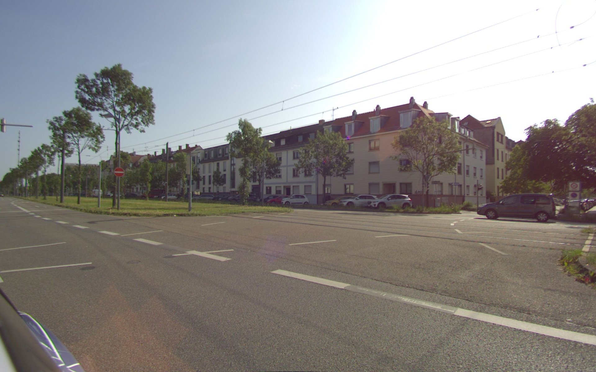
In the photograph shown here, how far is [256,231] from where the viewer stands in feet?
45.0

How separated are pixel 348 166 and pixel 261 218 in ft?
61.6

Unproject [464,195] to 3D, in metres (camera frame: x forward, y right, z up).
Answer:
(44.70, 24.69, -1.47)

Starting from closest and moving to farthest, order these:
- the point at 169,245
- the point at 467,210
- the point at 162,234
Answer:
the point at 169,245
the point at 162,234
the point at 467,210

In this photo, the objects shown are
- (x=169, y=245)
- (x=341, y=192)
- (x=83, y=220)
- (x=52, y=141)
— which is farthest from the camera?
(x=341, y=192)

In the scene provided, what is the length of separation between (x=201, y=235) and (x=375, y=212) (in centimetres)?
2043

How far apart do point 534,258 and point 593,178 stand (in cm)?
3139

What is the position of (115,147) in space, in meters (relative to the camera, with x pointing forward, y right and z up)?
(22.02, -12.68, 2.61)

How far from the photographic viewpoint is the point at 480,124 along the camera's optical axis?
6173 cm

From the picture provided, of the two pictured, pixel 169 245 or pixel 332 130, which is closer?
pixel 169 245

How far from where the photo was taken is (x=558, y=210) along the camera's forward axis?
1872cm

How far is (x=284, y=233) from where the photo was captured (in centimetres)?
1276

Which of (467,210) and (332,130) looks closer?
(467,210)

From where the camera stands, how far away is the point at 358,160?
44918 mm

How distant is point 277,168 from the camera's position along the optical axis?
4774 centimetres

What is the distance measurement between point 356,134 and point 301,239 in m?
38.1

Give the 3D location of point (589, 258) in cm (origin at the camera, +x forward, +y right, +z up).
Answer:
(628, 600, -146)

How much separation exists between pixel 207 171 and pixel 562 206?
68904 millimetres

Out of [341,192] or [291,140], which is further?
[291,140]

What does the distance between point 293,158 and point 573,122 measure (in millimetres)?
36978

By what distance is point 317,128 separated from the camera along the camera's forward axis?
5643 cm

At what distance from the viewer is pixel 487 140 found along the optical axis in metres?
57.6

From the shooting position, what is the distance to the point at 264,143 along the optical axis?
28602 millimetres
